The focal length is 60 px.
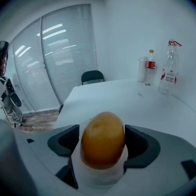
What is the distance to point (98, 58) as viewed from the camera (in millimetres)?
1056

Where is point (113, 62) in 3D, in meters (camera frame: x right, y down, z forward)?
(0.266, -0.634, 0.926)

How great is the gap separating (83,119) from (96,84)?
300 mm

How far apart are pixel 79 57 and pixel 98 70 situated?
473 mm

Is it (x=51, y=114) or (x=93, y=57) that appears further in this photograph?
(x=51, y=114)

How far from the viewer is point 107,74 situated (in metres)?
1.24

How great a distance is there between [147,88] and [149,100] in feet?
0.44

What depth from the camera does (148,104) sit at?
205 mm

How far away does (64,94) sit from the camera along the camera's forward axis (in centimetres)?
137.3

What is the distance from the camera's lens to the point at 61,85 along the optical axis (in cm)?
124.5

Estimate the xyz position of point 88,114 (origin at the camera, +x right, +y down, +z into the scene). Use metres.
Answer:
(-0.035, 0.062, 0.217)

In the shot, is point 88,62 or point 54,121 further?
point 54,121

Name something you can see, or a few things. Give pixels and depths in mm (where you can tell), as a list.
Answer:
- round orange food (102, 143): 55 mm
- white plate (94, 178)

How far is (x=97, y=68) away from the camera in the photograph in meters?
1.17

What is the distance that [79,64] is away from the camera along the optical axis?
3.558ft

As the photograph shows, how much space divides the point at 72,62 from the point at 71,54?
0.15 metres

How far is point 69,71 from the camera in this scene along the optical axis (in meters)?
1.13

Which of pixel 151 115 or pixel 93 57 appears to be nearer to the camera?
pixel 151 115
